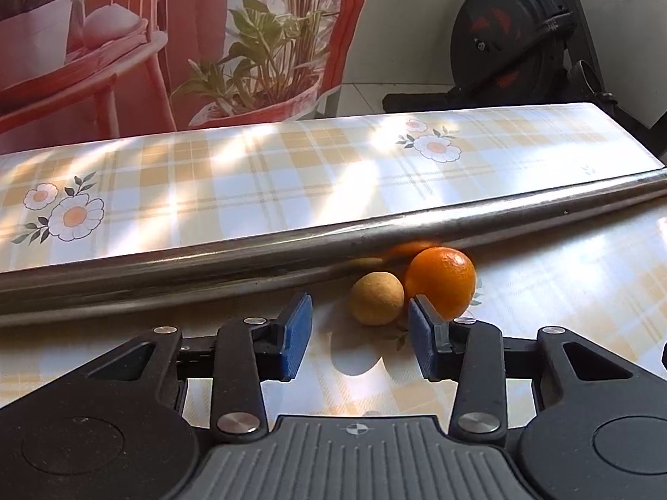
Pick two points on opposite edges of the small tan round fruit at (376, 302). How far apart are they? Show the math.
Real size ≈ 2.5 cm
Endpoints: (376, 272), (376, 326)
Apparent size = 326 − 272 = 54 px
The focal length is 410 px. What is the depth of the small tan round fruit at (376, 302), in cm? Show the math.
Distance = focal length × real size / apparent size = 410 × 2.5 / 54 = 19.0 cm
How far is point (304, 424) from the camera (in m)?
0.061
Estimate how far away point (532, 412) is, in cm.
15.6
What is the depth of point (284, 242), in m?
0.179
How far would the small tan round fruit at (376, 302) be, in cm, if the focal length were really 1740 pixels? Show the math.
Distance = focal length × real size / apparent size = 1740 × 2.5 / 54 = 80.6 cm
